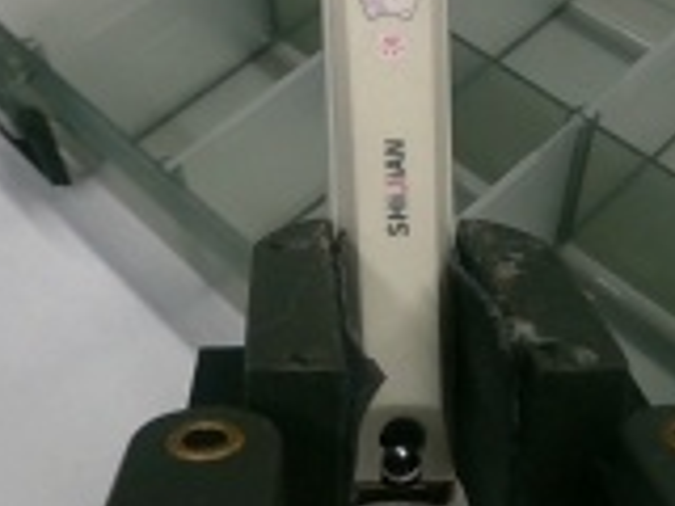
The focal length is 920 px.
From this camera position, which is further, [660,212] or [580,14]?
[580,14]

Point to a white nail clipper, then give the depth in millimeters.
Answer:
(390, 174), 102 millimeters

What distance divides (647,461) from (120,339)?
0.148 meters

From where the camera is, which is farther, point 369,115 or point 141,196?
point 141,196

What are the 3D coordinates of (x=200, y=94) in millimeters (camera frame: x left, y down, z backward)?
(35, -40, -237)

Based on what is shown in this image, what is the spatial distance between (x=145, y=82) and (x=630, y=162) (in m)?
0.114

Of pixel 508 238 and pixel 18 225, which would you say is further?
pixel 18 225

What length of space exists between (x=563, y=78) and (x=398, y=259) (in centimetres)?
14.7

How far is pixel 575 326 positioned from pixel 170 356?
129 mm

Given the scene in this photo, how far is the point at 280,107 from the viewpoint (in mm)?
185

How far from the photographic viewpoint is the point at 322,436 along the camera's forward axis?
7.8cm

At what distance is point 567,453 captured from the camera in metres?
0.078

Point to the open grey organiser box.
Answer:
(613, 69)

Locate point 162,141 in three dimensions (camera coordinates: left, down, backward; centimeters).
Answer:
(4.4, -2.8, -23.1)

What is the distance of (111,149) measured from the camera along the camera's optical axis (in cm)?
18.5

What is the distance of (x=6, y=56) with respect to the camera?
19.8 cm

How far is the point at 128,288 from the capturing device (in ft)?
0.683

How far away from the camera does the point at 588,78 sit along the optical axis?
0.232 m

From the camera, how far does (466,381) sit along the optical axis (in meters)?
0.095
